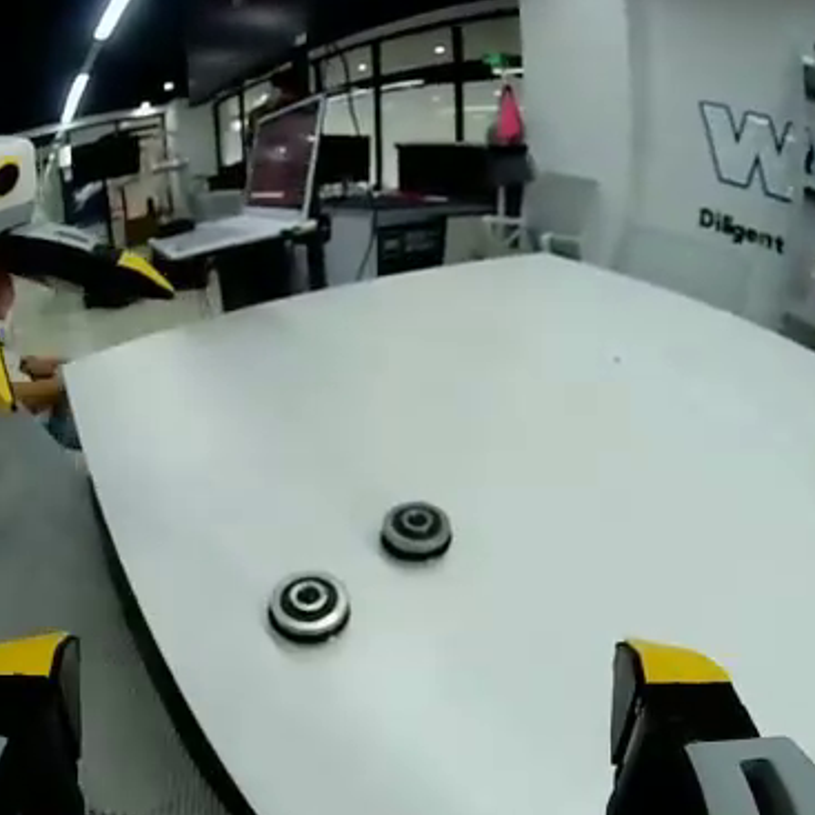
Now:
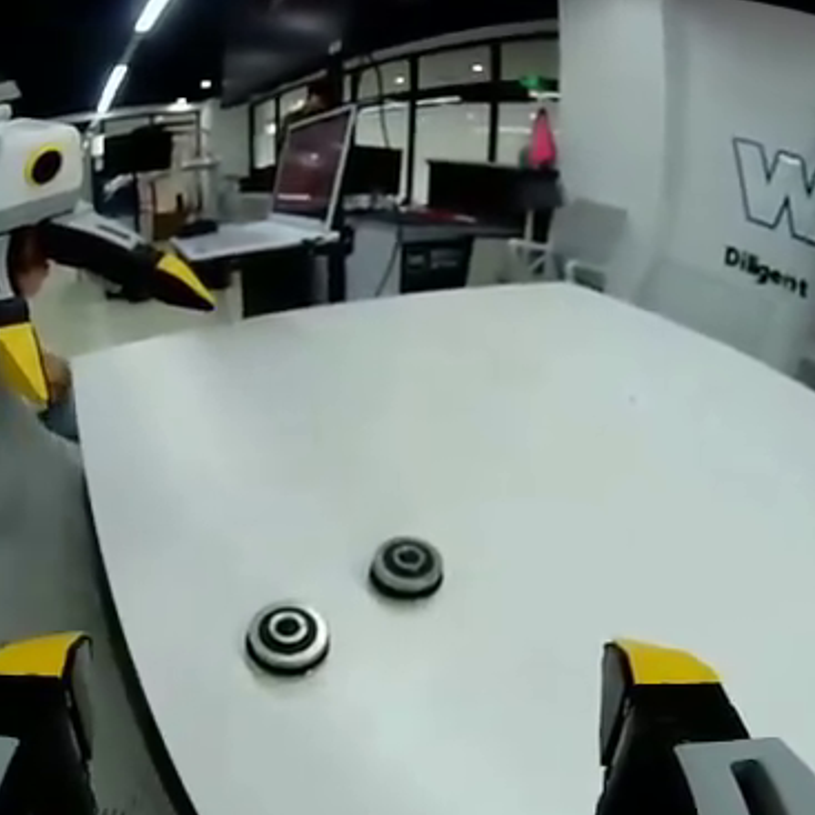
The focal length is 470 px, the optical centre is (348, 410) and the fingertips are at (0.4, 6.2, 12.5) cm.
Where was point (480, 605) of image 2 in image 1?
[490, 564]
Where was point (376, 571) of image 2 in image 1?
[387, 536]
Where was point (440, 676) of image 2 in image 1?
[459, 633]
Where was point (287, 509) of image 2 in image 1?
[292, 486]
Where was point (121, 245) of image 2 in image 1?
[80, 248]
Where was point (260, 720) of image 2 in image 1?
[287, 688]
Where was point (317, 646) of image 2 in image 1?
[338, 612]
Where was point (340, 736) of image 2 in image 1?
[364, 702]
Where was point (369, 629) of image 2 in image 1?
[385, 594]
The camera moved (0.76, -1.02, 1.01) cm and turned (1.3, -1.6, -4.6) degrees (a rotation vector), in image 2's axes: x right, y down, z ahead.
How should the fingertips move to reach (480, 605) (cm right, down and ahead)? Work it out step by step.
In image 1: (490, 564)
Lens distortion: too large to triangulate
Depth by eye ≈ 25.9 cm
Right of the camera ≈ 8.0 cm
Down from the camera ≈ 11.8 cm
From the fingertips = (right, down, depth) - fingertips = (8.0, 11.8, 25.9) - (0.4, 6.2, 12.5) = (7.6, 5.6, 13.4) cm
Between the fingers? no
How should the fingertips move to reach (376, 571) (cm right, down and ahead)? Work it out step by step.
In image 1: (387, 536)
Lens distortion: too large to triangulate
Depth by eye ≈ 26.6 cm
Right of the camera ≈ 1.7 cm
Down from the camera ≈ 9.5 cm
From the fingertips = (right, down, depth) - fingertips = (1.7, 9.5, 26.6) - (0.4, 6.2, 12.5) = (1.3, 3.3, 14.1) cm
Between the fingers? no
